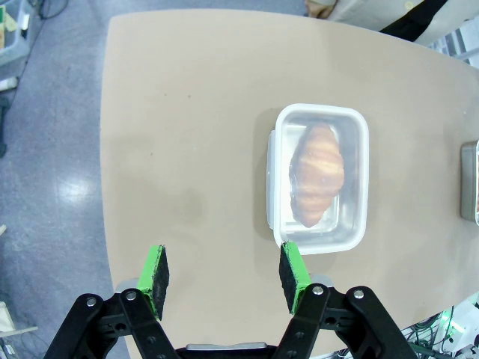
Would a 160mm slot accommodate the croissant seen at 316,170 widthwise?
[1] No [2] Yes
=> 2
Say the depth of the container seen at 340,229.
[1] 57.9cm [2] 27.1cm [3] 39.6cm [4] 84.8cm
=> 3
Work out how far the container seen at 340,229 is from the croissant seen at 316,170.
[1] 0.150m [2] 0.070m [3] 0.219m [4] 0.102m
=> 4
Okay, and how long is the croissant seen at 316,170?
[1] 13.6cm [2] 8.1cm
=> 1
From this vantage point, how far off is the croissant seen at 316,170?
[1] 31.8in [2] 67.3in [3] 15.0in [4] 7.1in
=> 3
